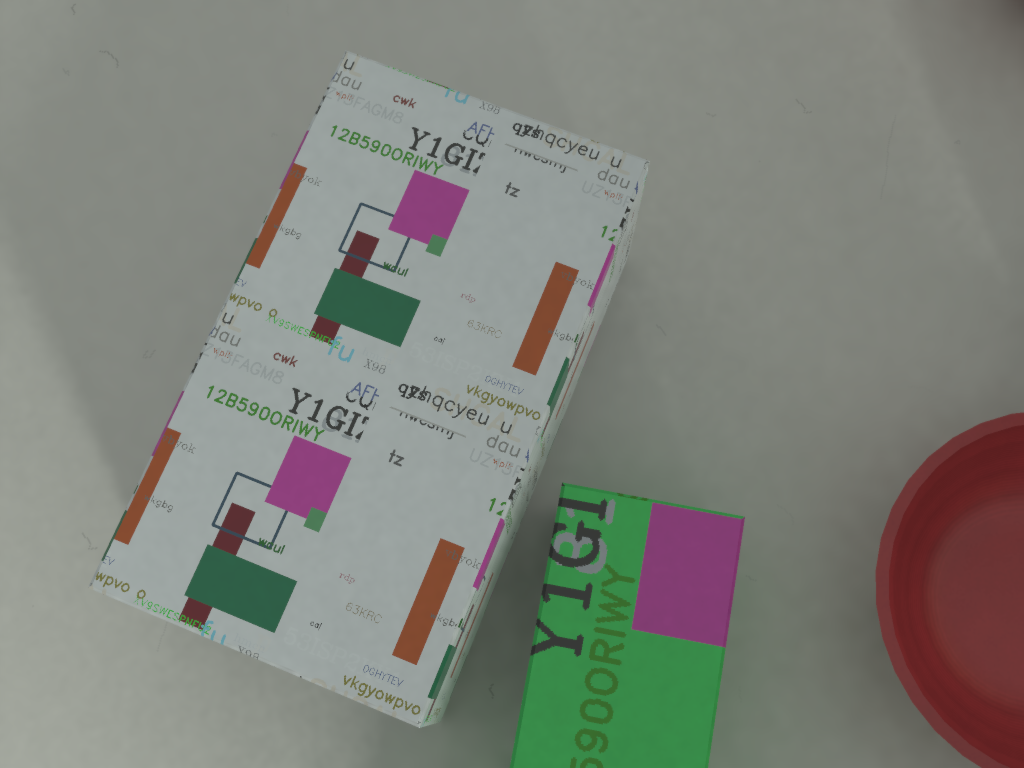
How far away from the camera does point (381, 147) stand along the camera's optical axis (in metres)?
0.275

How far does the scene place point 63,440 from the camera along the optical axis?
12.71 inches

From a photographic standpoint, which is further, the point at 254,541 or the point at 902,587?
the point at 902,587

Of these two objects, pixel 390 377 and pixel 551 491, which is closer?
pixel 390 377

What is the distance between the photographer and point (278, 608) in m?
0.251

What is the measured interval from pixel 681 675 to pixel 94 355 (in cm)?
17.2

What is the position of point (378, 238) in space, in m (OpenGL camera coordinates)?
(-0.029, 0.031, -0.270)

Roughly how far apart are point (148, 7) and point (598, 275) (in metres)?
0.170

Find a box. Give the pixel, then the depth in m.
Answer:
[381, 390], 0.262 m

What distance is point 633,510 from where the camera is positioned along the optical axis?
0.279 metres

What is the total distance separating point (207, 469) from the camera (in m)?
0.258

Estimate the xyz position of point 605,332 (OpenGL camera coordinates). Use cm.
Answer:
(2.4, 1.3, -32.8)

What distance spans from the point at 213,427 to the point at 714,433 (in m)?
0.129

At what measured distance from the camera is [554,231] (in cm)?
27.0

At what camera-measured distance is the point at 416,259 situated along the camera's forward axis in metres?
0.268

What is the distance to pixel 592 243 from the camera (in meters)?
0.269

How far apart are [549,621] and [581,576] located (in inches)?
0.47

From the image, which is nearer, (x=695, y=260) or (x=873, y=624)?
(x=873, y=624)
